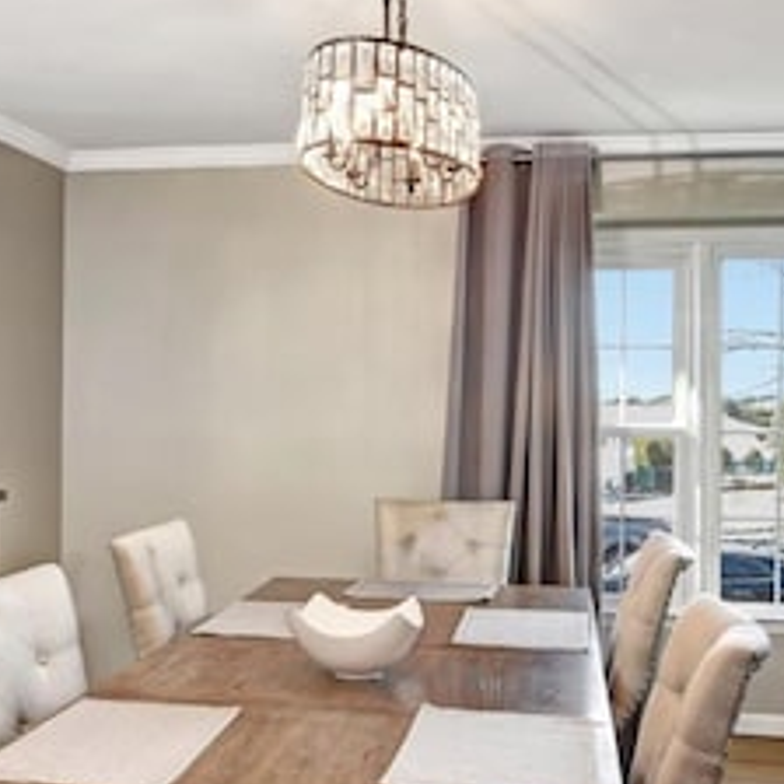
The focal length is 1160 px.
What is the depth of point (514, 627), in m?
2.795
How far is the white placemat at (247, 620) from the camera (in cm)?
284.0
